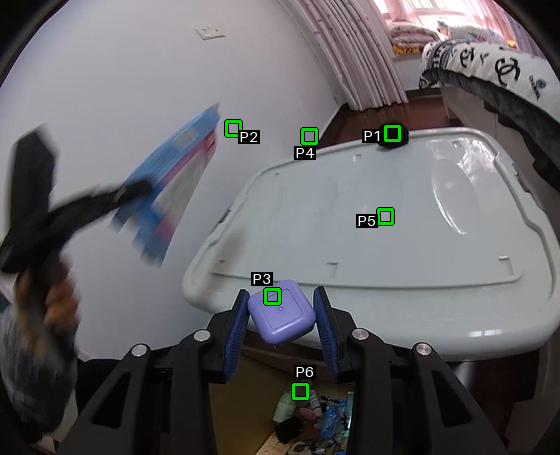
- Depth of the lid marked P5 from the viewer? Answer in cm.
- Looking through the camera, the lid marked P5 is about 28.2 cm away.
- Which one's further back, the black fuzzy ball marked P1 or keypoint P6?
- Of the two, the black fuzzy ball marked P1 and keypoint P6, the farther is keypoint P6.
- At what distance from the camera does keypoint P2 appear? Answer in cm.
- The distance from the camera to keypoint P2 is 76.7 cm.
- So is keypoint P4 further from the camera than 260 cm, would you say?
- Nope.
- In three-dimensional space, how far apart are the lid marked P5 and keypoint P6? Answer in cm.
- From the lid marked P5 to keypoint P6 it is 47.3 cm.
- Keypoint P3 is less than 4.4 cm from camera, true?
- Nope.
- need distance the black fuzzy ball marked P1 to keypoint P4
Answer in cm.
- Measured in 3D, the distance from the black fuzzy ball marked P1 to keypoint P4 is 101.8 cm.
